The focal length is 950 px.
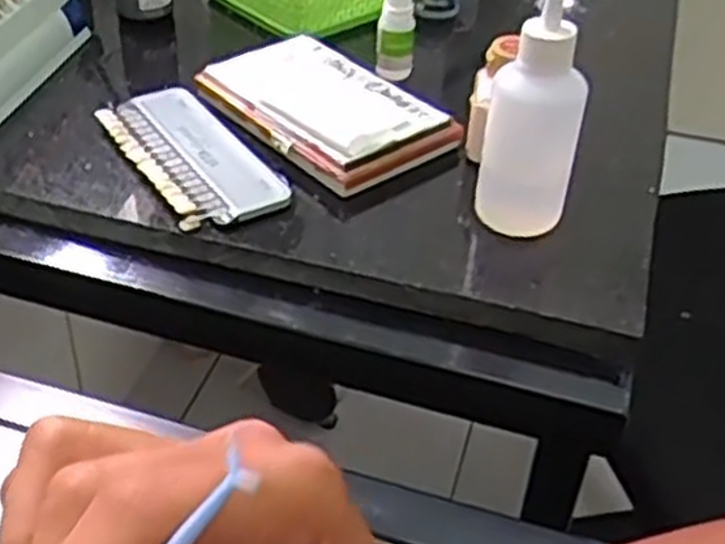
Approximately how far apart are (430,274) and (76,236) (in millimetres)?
206

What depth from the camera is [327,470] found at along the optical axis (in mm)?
240

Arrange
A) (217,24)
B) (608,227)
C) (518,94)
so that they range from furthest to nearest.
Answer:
(217,24)
(608,227)
(518,94)

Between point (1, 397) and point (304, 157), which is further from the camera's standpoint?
point (304, 157)

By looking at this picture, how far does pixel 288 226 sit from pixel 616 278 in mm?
176

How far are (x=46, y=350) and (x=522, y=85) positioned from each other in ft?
1.749

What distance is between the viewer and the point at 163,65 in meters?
0.711

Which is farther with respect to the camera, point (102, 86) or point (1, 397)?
point (102, 86)

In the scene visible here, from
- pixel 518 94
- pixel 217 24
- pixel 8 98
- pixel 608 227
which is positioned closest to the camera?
pixel 518 94

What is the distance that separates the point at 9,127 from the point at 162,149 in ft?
0.356

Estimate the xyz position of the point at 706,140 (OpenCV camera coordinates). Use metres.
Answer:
(0.746, -0.289, 2.135)

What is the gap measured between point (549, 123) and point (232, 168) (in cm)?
18.3

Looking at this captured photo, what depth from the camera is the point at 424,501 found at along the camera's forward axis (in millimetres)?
470

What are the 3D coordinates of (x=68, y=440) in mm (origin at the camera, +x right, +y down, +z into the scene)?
(-77, 44, 247)

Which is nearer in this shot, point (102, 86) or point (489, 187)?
point (489, 187)

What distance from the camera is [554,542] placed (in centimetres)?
45.6

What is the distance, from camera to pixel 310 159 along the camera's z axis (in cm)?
55.6

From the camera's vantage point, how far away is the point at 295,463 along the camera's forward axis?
0.774 ft

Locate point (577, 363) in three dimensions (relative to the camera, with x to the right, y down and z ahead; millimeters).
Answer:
(107, 46, 493)

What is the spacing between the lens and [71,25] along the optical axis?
678mm

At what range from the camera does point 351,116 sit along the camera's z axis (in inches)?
22.61

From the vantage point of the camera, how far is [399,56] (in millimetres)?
653

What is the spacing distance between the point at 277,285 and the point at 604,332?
17.1 centimetres
